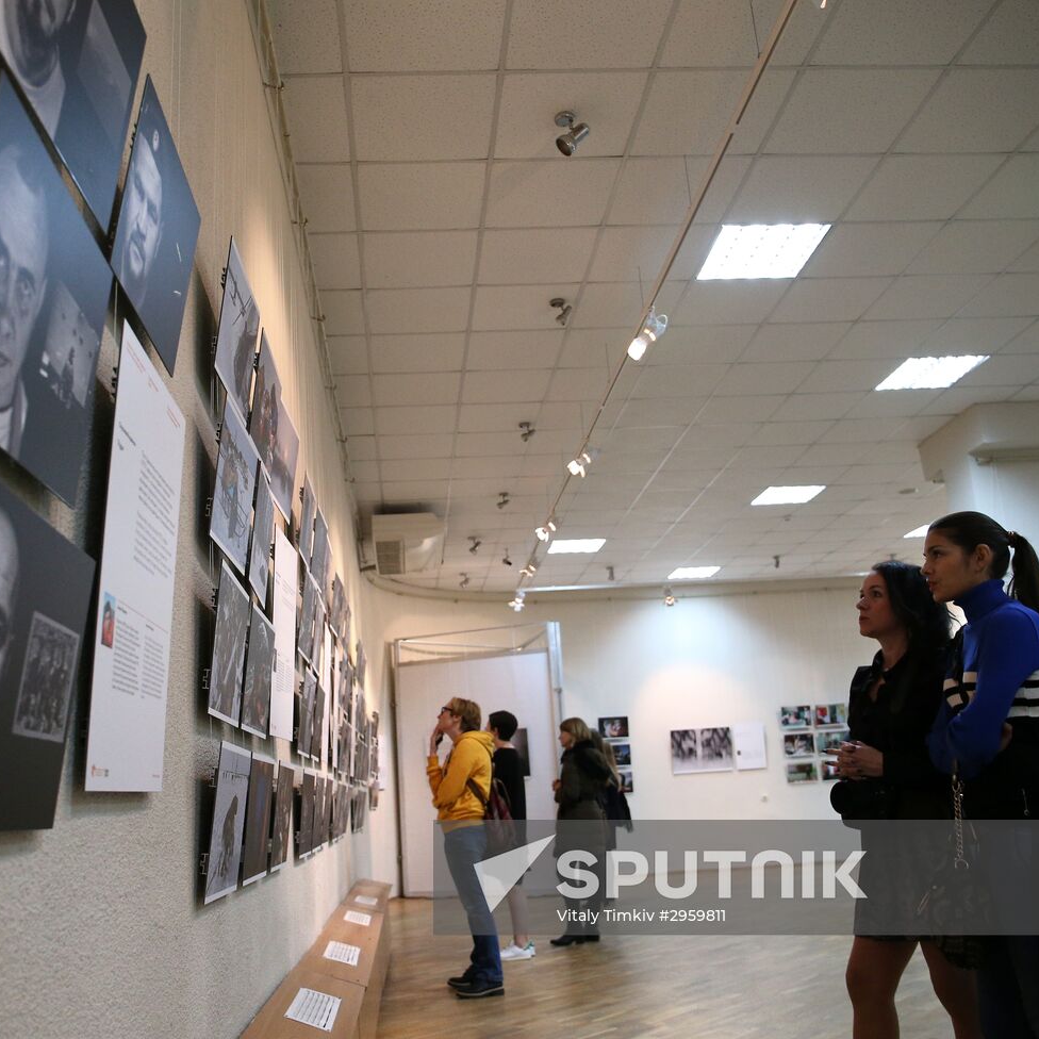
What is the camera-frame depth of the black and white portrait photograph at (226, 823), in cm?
220.3
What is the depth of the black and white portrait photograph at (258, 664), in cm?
265.8
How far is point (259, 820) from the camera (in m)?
2.604
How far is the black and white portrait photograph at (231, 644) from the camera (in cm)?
224.4
